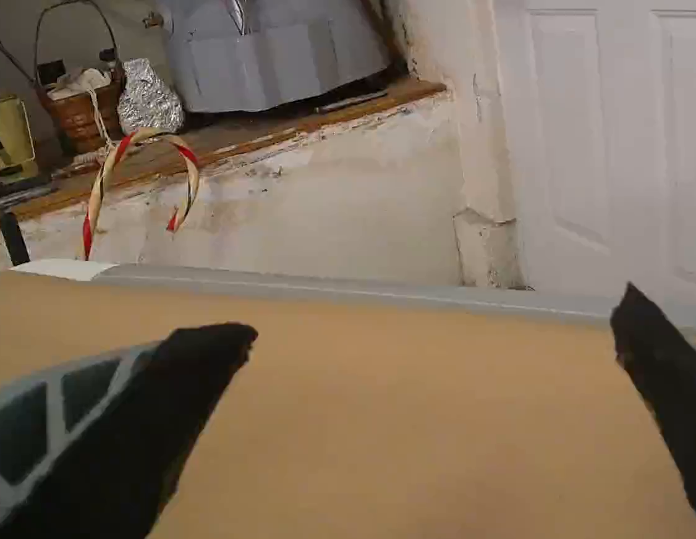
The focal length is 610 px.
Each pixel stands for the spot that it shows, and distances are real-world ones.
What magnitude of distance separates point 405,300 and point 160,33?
158.5cm

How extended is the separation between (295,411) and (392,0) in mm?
1621

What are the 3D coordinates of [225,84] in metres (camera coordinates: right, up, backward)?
(-0.312, 0.451, -1.473)

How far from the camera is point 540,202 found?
1439 millimetres

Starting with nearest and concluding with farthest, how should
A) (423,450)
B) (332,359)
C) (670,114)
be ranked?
(423,450) → (332,359) → (670,114)

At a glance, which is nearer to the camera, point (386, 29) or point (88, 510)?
point (88, 510)

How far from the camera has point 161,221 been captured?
4.331 feet

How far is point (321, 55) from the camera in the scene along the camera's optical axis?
1.47 m

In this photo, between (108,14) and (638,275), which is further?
(108,14)

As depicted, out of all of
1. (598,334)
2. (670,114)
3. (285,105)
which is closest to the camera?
(598,334)

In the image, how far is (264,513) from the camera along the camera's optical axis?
0.788ft

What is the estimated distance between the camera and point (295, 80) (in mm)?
1453

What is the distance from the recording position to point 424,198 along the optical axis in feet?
5.34

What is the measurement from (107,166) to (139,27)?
27.91 inches

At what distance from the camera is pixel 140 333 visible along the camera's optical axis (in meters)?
0.37

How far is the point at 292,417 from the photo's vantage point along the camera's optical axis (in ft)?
0.94

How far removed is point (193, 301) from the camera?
394mm

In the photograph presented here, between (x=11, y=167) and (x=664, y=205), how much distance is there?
4.734 feet

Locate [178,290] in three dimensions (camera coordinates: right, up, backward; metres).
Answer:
(-0.113, -0.015, -0.411)

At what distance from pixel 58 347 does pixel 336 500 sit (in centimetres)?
22.2

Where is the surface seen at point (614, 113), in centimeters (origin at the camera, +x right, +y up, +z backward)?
(51.9, 29.8, -109.5)

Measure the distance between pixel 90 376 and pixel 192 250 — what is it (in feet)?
4.32

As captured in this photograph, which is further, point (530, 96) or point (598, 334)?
point (530, 96)
